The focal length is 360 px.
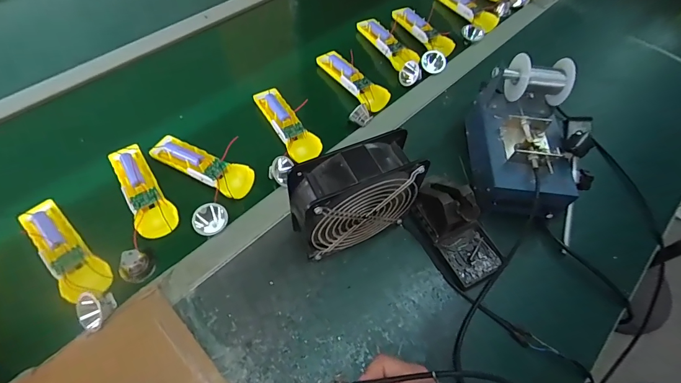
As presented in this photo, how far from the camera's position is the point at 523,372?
15.95 inches

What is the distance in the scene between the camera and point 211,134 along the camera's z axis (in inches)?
24.96

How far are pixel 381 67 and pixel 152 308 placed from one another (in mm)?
537

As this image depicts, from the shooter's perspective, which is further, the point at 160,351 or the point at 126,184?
the point at 126,184

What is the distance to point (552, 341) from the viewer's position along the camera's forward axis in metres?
0.562

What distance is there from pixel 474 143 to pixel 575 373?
0.302 meters

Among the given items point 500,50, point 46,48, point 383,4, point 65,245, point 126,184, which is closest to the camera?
point 65,245

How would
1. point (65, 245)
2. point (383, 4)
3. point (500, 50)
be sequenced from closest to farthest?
1. point (65, 245)
2. point (500, 50)
3. point (383, 4)

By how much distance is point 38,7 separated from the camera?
2.362 feet

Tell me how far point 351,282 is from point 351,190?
0.146 m

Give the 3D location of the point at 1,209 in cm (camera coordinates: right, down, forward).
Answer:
(-62.5, 3.3, 66.8)

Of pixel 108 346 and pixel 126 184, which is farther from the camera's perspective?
pixel 126 184

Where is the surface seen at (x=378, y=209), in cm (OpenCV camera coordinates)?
(4.4, 2.1, 41.6)

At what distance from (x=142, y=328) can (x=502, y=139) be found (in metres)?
0.492

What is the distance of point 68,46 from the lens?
2.229ft

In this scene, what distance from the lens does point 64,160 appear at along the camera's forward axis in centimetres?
72.6

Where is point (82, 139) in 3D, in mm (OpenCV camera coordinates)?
(-520, -106, 730)

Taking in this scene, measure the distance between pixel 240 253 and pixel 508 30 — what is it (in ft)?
1.847

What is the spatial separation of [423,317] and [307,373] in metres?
0.146

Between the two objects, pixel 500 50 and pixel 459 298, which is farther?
pixel 500 50

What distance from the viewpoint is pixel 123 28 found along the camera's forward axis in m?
0.711

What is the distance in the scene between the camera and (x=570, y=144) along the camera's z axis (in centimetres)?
45.0

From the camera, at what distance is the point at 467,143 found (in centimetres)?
55.2
